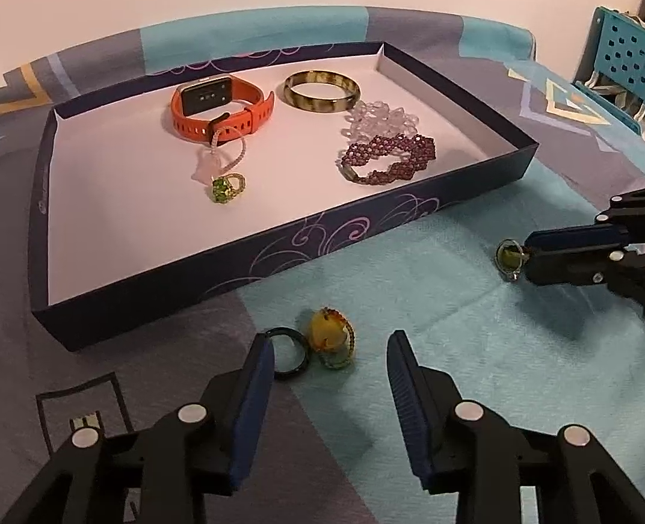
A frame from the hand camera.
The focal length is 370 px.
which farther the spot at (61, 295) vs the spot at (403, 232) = The spot at (403, 232).
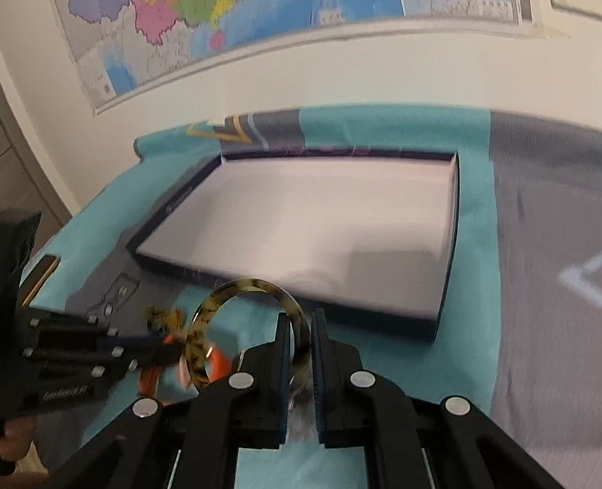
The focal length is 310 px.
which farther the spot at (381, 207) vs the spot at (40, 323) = The spot at (381, 207).
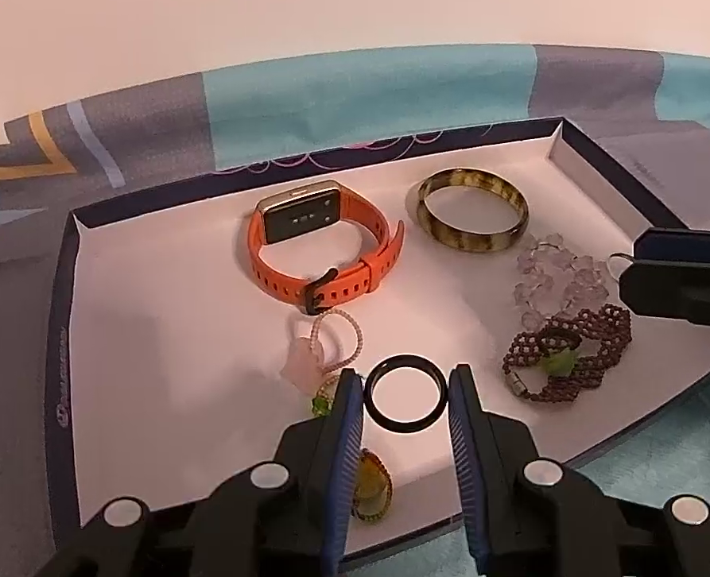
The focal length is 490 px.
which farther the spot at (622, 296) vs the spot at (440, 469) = The spot at (440, 469).
